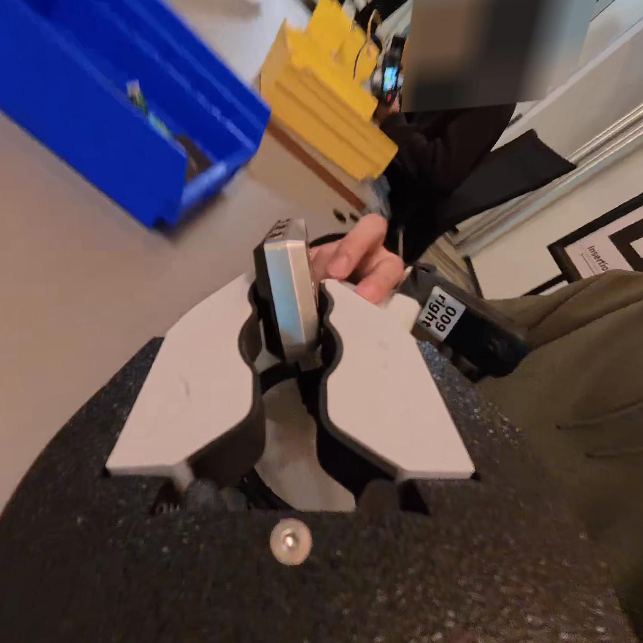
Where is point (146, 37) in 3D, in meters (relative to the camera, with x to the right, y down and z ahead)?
(-0.210, -0.341, 0.377)

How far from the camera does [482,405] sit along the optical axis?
7.9 centimetres

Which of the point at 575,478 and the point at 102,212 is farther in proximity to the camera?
the point at 575,478

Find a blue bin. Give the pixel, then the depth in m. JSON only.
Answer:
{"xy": [63, 79], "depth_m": 0.236}

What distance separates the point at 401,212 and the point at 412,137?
23.4 centimetres

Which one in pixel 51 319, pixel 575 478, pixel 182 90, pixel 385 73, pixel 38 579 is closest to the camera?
pixel 38 579

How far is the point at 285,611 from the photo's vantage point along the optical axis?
1.73 inches

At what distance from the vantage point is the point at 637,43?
2.96 m

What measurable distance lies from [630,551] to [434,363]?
32.6 centimetres

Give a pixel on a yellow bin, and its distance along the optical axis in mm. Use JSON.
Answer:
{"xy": [326, 105], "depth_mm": 609}

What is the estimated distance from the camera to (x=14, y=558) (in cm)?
4.8

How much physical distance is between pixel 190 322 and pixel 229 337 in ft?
0.05

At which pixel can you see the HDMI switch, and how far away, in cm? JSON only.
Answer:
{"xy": [285, 311], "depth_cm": 10.6}

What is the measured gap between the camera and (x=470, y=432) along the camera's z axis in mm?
73

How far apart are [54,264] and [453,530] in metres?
0.31

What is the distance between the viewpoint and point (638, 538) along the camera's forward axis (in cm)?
28.7

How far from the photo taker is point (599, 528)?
0.30 meters

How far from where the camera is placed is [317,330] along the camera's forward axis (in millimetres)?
111

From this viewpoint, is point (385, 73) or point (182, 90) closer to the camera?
point (182, 90)

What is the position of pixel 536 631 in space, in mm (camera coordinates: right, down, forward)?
(26, 37, 45)
